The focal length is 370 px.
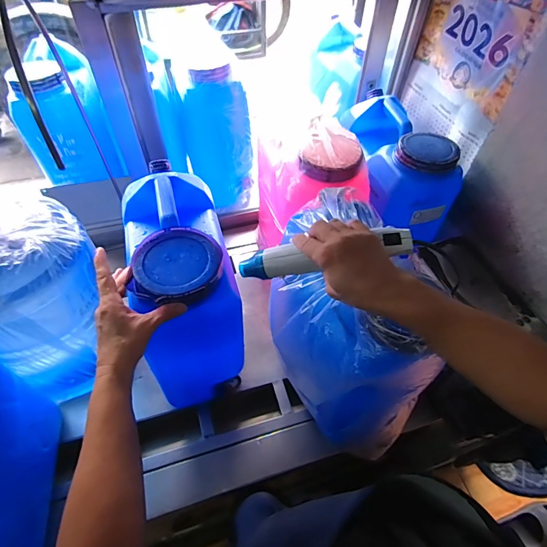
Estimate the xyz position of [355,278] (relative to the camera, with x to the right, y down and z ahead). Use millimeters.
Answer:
(86, 6, 383)

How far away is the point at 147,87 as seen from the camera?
2.640 ft

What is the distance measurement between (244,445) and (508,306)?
58.9 cm

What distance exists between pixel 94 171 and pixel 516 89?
97.4 centimetres

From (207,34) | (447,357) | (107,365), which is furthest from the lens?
(207,34)

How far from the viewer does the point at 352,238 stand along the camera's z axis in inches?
15.75

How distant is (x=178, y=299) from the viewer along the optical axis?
477 millimetres

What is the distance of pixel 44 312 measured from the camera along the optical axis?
1.876 ft

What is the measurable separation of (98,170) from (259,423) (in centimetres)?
78.0

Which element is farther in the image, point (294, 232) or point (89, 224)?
point (89, 224)

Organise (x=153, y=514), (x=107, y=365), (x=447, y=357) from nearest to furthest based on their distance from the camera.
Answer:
(x=447, y=357) < (x=107, y=365) < (x=153, y=514)

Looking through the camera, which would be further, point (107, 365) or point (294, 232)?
point (294, 232)

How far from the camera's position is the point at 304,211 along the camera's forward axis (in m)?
0.621

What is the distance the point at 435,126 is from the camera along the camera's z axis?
88.2 cm

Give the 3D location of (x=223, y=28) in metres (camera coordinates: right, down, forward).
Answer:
(-0.279, -1.365, 2.039)

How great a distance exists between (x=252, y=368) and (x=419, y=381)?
18.21 inches

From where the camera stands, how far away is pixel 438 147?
2.381 ft

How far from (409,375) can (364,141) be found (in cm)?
58.9

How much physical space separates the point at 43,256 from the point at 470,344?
0.584 metres

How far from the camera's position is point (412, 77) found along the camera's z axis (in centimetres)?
91.3

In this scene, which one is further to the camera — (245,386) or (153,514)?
(245,386)

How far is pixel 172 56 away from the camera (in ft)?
6.437

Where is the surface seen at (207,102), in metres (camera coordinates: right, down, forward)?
(-0.172, -0.445, 0.951)
